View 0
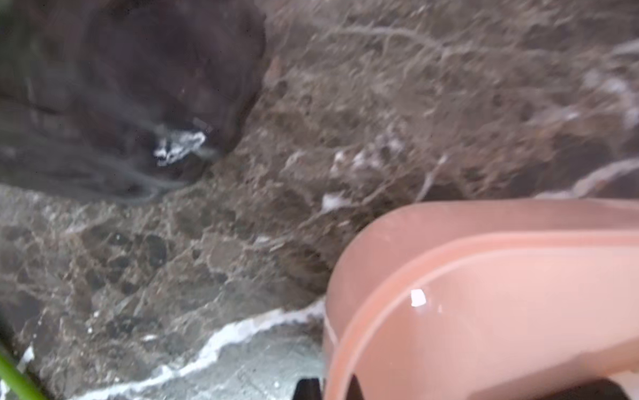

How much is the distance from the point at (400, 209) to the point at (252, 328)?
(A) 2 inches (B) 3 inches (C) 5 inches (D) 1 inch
B
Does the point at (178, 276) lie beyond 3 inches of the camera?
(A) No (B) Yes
B
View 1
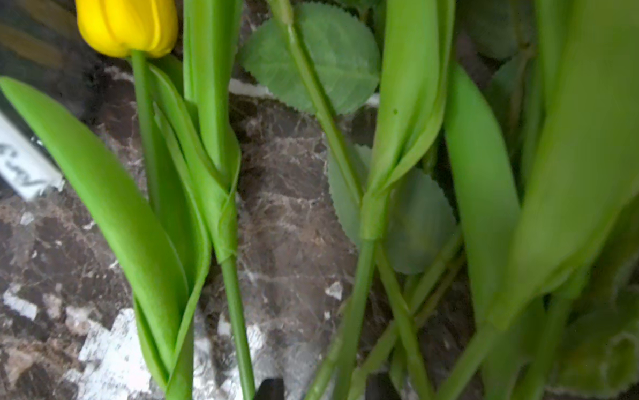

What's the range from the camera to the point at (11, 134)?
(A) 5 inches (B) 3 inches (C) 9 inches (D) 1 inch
B
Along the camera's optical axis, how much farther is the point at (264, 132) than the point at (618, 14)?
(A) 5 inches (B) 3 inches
B
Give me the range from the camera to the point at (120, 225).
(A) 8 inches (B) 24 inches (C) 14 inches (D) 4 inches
D
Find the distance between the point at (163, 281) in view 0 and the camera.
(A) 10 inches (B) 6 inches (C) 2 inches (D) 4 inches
B
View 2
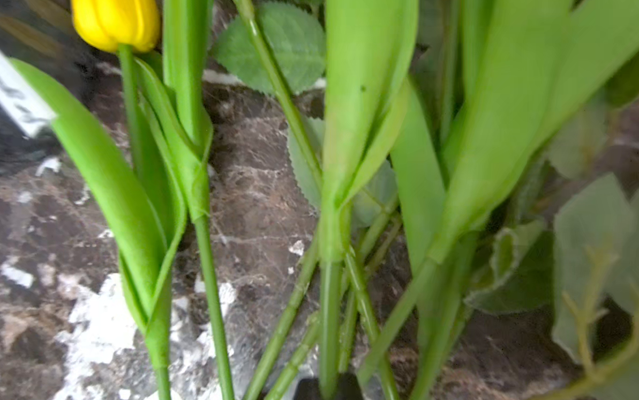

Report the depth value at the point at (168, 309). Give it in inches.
6 inches
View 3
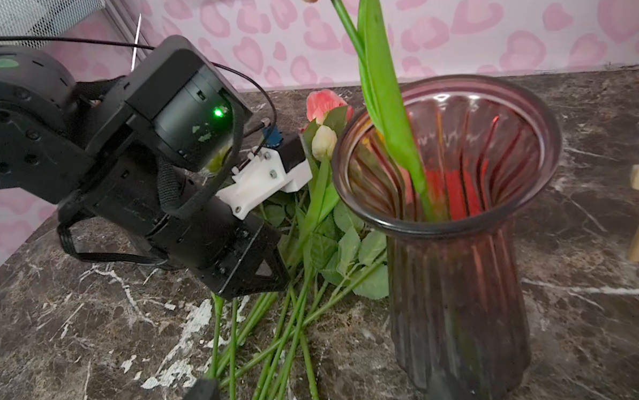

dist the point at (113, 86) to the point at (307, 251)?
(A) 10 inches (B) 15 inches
A
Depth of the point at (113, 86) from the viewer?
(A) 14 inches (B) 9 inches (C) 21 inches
B
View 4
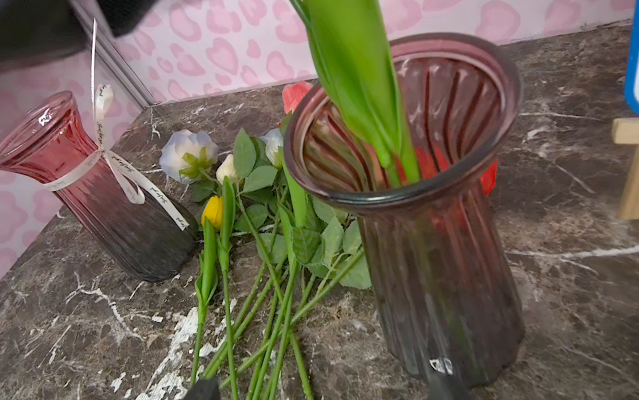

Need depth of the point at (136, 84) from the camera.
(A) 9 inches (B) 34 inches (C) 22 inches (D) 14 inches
B
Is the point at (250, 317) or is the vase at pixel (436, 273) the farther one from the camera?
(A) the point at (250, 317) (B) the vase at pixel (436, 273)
A
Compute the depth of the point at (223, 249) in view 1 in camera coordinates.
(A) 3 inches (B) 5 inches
B
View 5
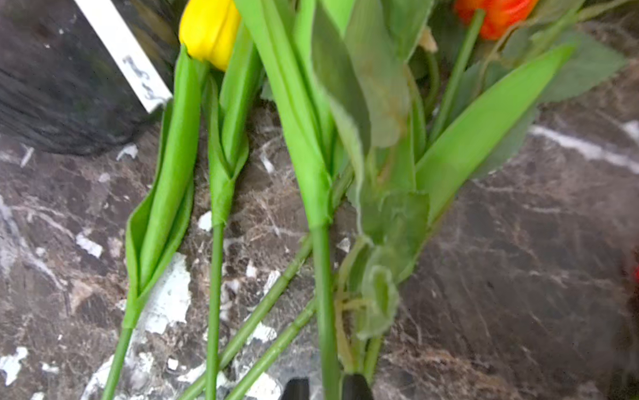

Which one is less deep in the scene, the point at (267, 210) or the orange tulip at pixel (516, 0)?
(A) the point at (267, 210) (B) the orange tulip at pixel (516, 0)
B
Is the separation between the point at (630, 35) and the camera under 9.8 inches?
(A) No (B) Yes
B
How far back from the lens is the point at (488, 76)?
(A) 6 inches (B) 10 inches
A
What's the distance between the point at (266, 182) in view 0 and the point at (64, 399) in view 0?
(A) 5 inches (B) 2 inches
A
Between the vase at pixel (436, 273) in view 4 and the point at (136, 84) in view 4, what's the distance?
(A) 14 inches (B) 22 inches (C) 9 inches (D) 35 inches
D
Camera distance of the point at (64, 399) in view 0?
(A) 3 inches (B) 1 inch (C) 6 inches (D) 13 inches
C
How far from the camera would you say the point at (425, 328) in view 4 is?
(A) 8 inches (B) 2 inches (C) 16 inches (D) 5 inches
A
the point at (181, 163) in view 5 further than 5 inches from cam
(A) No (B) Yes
B
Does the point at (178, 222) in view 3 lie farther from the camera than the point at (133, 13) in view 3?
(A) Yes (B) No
B
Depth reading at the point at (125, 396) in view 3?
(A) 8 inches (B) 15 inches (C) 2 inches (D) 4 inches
B
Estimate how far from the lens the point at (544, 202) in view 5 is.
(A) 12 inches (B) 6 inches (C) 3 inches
B
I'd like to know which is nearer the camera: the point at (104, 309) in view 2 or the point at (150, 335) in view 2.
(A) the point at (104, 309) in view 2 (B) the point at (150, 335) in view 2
B
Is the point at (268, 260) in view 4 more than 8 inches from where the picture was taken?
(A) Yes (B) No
A
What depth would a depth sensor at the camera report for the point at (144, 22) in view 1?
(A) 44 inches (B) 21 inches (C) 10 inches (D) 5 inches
D
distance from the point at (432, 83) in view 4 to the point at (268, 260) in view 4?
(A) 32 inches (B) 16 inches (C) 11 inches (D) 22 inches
C
